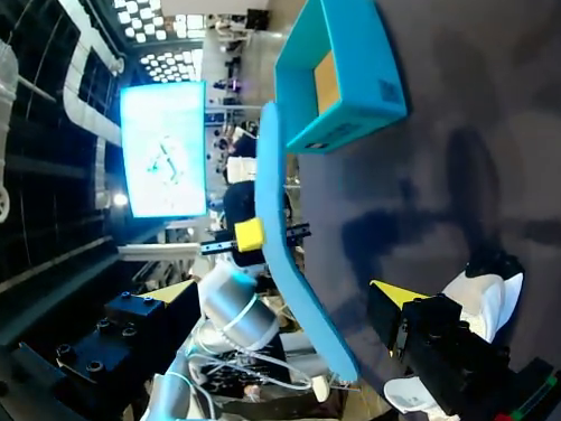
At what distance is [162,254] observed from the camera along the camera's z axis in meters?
5.757

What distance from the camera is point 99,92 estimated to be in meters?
4.082

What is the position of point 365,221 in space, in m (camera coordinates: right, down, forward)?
(0.194, 0.025, 0.514)

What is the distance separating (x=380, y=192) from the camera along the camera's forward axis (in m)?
0.454

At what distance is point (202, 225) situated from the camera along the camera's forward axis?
6.074m

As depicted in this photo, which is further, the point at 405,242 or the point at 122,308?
the point at 405,242

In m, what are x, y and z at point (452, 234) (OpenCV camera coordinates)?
(0.257, 0.039, 0.283)

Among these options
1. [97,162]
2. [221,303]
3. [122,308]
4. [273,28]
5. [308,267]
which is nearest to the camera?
[122,308]

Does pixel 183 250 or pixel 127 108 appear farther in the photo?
pixel 183 250

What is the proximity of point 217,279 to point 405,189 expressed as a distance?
37.9 centimetres

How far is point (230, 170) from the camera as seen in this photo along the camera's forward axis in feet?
9.519

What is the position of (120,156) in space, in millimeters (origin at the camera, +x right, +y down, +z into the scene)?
(-4361, -1416, 5214)

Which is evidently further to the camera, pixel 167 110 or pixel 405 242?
pixel 167 110

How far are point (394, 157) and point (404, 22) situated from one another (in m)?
0.270

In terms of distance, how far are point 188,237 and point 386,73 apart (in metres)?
6.518

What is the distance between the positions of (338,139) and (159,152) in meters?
1.431

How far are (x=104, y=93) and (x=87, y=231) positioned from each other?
351.3 centimetres

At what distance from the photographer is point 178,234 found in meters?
6.135

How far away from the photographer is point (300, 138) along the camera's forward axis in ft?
1.634

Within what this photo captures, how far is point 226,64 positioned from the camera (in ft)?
19.182

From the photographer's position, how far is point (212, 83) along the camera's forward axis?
5.991 meters

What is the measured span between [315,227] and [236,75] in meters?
6.721

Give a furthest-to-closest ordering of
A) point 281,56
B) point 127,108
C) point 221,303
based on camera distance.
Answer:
point 127,108 > point 281,56 > point 221,303
